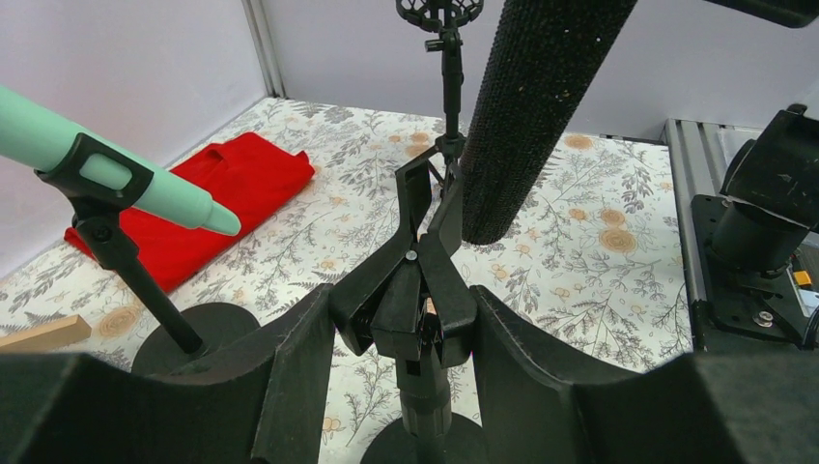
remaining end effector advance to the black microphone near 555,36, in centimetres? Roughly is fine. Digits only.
5
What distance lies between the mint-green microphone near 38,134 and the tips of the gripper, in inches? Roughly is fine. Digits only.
9
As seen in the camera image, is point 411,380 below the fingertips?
yes
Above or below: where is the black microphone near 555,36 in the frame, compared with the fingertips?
above
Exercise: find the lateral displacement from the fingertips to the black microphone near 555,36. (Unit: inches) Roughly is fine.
2 to the right
